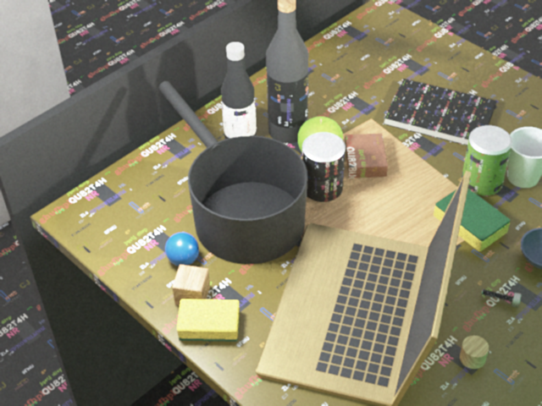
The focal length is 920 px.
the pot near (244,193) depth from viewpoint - 1.66 meters
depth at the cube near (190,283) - 1.47 meters
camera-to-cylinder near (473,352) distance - 1.39 meters
